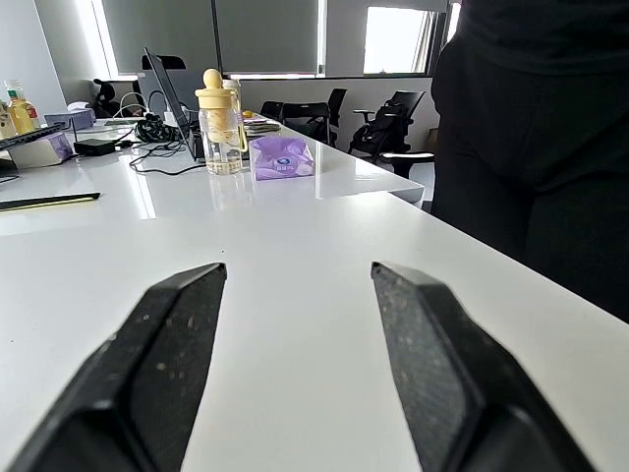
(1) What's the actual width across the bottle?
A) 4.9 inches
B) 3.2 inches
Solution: B) 3.2 inches
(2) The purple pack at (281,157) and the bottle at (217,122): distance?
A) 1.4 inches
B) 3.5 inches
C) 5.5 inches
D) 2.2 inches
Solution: C) 5.5 inches
